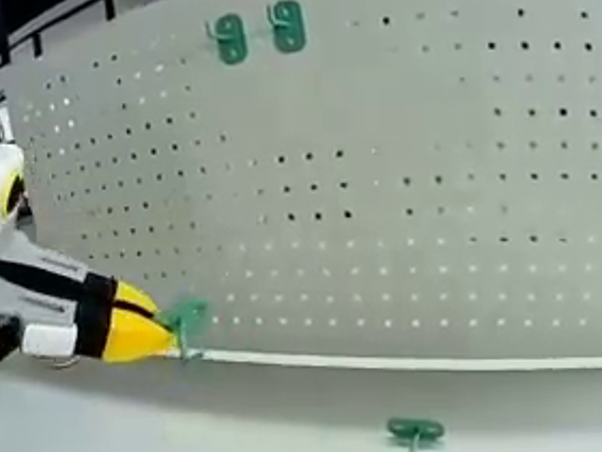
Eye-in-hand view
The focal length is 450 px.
camera to the white upright perforated pegboard panel at (450, 171) distance pls
Report lengths in centimeters.
=> 34.3 cm
Depth of the point at (224, 72) from the viewer (centimeters)?
=> 37.4 cm
Tell me how far into the scene the point at (547, 231) sits, measured from the camera. Report lengths in centimeters.
=> 33.1 cm
